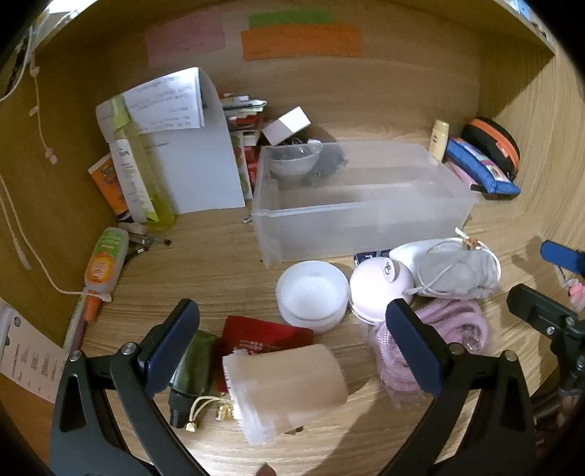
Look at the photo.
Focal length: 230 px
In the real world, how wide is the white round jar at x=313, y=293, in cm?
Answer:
About 6 cm across.
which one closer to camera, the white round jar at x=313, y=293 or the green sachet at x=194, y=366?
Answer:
Should be the green sachet.
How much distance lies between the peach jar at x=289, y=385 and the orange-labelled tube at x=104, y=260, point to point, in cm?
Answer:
Looks like 29 cm.
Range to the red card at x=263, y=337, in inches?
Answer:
Looks like 7 in.
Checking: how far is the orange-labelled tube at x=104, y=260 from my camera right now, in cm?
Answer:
It's 23 cm away.
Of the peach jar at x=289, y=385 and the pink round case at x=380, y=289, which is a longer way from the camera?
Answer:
The pink round case sits farther back.
